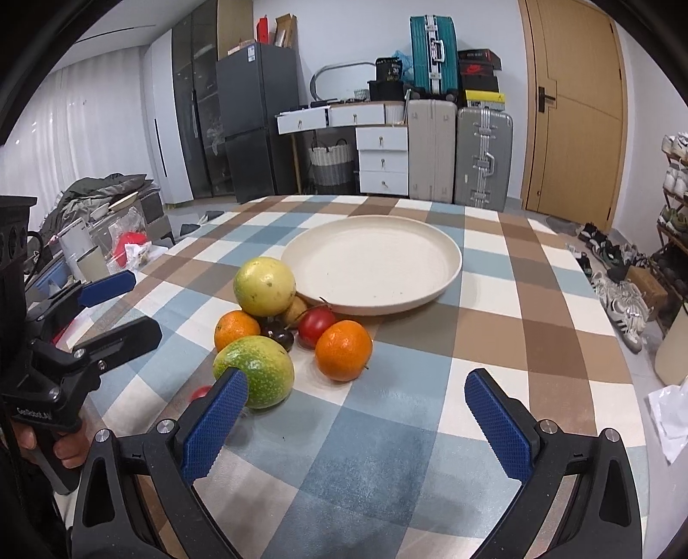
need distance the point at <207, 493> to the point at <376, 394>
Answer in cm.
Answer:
15 cm
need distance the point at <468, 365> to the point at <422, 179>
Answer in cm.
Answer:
184 cm
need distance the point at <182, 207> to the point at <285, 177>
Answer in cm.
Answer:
182 cm
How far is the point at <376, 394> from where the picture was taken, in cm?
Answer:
19 cm
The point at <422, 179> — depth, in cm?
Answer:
176 cm
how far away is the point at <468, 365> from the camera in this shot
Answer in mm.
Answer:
205 mm
